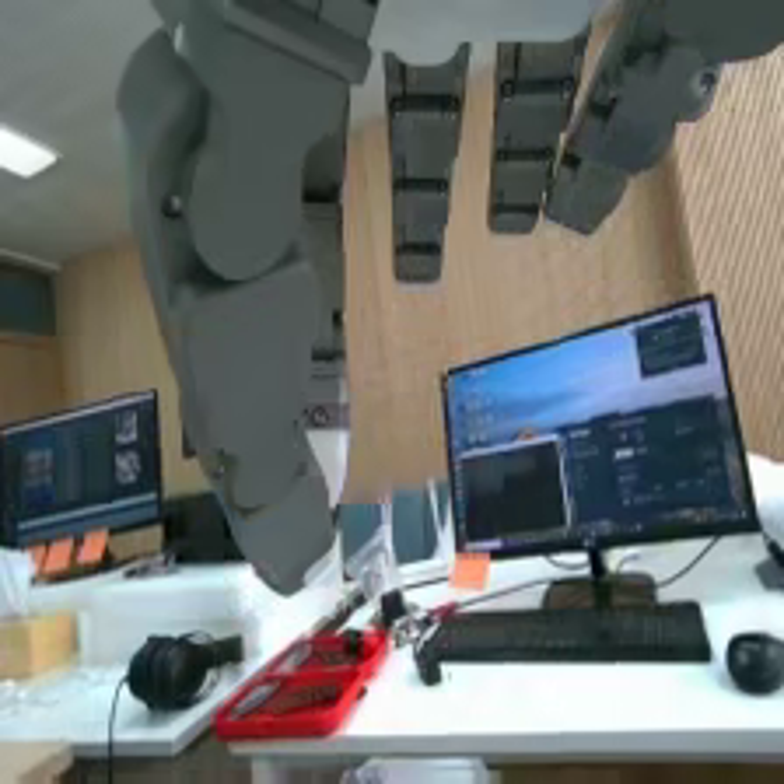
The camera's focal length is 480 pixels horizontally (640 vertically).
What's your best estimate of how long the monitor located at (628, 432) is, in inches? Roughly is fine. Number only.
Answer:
21
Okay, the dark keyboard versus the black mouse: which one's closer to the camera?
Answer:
black mouse
